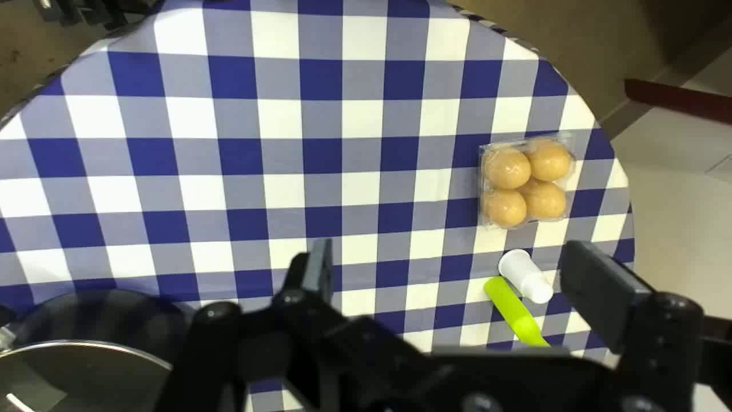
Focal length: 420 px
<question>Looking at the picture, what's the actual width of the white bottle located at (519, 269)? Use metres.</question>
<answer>0.039 metres.</answer>
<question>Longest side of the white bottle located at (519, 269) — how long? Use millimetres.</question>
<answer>84 millimetres.</answer>
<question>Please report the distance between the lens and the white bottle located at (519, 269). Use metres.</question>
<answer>0.545 metres.</answer>
